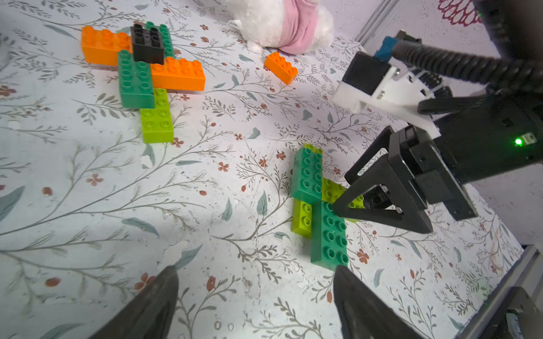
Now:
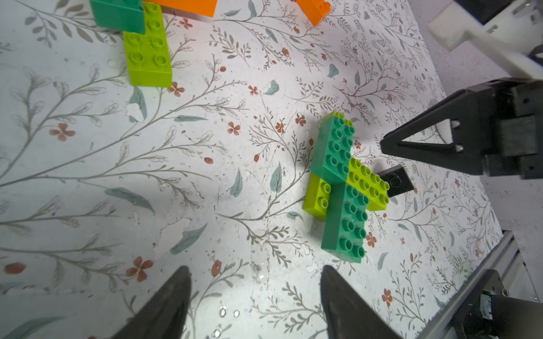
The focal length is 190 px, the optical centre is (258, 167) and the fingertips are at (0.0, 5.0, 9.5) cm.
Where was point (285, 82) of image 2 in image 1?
[265, 128]
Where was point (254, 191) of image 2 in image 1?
[242, 215]
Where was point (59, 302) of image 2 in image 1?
[81, 311]
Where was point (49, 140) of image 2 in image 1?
[85, 186]
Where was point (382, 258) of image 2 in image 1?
[378, 275]
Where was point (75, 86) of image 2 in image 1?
[106, 148]
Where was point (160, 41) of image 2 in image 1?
[165, 111]
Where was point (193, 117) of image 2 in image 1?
[190, 161]
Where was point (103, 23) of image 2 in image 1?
[126, 105]
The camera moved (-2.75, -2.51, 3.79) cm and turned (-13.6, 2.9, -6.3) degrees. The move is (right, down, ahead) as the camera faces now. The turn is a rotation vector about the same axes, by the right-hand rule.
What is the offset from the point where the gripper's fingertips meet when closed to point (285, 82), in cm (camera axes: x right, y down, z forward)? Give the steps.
Match in image 1: (265, 128)
Lens distortion: small
With the camera's turn undone = (265, 128) rotated by (13.6, -2.9, 6.3) degrees = (263, 78)
Parallax in x = 263 - 285 = -22 px
Pixels from centre = 263 - 258 = 5 px
Depth = (focal length × move right - pixels from centre × move ahead) / parallax = (190 × (-2.75) - 5 × 3.79) / (-22) = (-522.5 - 18.95) / (-22) = -541.45 / (-22) = 24.6 cm
Right of the camera ≈ 3.5 cm
Down from the camera ≈ -10.4 cm
From the fingertips = (right, down, depth) - fingertips = (3.5, -10.4, 24.6) - (0.0, 5.0, 9.5) = (3.5, -15.4, 15.1) cm
Is that point where the fingertips would close? no
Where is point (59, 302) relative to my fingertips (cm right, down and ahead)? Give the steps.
Match in image 1: (81, 311)
Lens distortion: small
With the camera's turn undone = (81, 311) rotated by (13.6, -2.9, 6.3) degrees = (75, 237)
Parallax in y = 237 - 302 = -65 px
Pixels from centre = 237 - 167 = 70 px
Depth = (focal length × move down - pixels from centre × move ahead) / parallax = (190 × (-2.51) - 70 × 3.79) / (-65) = (-476.9 - 265.3) / (-65) = -742.2 / (-65) = 11.4 cm
Right of the camera ≈ -12.0 cm
Down from the camera ≈ 7.7 cm
From the fingertips = (right, down, depth) - fingertips = (-12.0, 7.7, 11.4) - (0.0, 5.0, 9.5) = (-12.0, 2.7, 1.9) cm
Is that point where the fingertips would close? no
